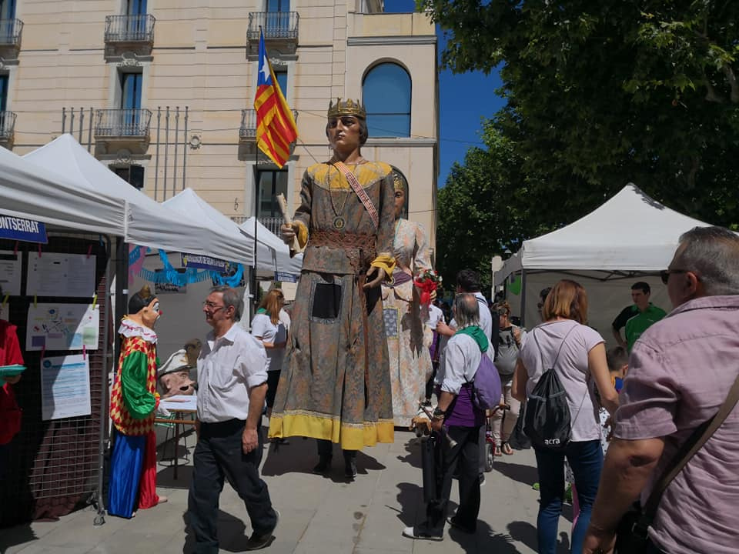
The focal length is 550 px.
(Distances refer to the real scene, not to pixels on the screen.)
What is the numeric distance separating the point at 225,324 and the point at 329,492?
1.76 meters

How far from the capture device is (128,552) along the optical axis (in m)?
3.18

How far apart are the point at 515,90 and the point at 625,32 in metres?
2.15

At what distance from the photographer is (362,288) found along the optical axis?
4.66 m

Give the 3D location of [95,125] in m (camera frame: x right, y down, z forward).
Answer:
(-9.62, -5.33, 19.23)

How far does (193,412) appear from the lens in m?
4.72

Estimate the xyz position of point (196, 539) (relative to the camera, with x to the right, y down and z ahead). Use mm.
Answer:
(-924, 1405, 2934)

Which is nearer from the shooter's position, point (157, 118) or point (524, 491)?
point (524, 491)

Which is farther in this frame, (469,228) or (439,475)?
(469,228)

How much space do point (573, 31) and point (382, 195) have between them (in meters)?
4.62

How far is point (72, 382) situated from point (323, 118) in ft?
52.8

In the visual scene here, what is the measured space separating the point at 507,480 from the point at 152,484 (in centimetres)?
287

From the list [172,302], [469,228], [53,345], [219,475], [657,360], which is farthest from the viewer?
[469,228]

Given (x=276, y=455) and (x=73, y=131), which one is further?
(x=73, y=131)

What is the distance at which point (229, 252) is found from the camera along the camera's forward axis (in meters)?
6.50

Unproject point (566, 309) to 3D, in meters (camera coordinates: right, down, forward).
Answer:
(1.11, 0.18, 3.10)

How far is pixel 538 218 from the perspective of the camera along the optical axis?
44.8ft

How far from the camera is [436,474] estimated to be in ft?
11.0

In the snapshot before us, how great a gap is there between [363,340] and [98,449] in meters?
2.11

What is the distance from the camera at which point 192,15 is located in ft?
63.0

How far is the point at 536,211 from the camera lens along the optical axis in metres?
13.5

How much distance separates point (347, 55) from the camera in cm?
1894

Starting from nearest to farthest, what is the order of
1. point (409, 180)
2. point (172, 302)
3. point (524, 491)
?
point (524, 491)
point (172, 302)
point (409, 180)
